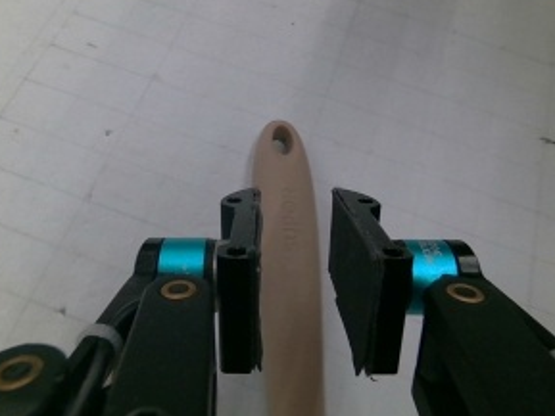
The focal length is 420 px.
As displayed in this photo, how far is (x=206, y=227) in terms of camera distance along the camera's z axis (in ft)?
0.499

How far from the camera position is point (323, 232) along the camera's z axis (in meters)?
0.156

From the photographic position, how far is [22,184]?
0.149 metres

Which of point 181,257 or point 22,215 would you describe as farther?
point 22,215

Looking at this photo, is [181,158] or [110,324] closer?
[110,324]

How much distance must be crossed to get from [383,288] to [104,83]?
14.7cm

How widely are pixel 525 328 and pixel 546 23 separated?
0.684 ft

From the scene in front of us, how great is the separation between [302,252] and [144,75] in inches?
4.10

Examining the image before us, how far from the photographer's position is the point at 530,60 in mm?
201

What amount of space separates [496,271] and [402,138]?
0.063 m

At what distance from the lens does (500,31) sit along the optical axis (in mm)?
205

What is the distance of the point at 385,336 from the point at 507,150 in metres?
0.139

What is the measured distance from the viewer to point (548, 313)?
0.156 m

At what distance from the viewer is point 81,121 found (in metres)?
0.161

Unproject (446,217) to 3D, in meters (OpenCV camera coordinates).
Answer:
(0.065, 0.004, 0.165)

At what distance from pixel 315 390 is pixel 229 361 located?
37mm

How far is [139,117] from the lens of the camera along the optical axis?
0.165m

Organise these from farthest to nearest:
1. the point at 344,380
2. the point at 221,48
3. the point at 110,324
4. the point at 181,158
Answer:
the point at 221,48 > the point at 181,158 > the point at 344,380 > the point at 110,324

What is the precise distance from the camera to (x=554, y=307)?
157mm

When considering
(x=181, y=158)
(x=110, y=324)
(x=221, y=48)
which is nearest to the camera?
(x=110, y=324)

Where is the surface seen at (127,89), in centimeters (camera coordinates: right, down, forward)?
(-6.2, -4.9, 16.9)

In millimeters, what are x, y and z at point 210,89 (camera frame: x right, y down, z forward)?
(-28, -50, 174)

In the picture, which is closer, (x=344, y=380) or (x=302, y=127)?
(x=344, y=380)
